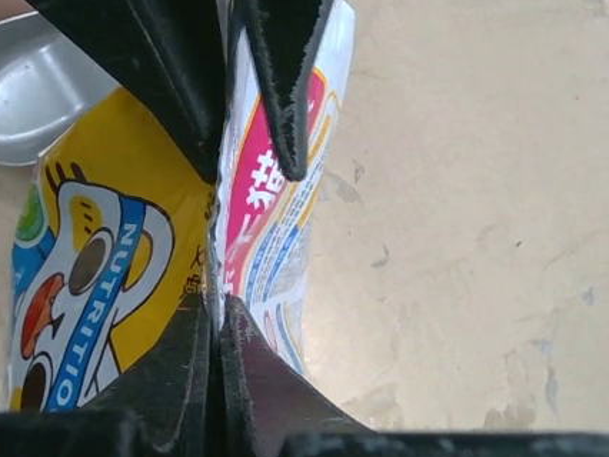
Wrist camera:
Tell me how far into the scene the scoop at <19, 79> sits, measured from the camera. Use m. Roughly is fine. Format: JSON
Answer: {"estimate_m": 0.39}
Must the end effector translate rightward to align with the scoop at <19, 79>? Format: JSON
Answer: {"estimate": false}
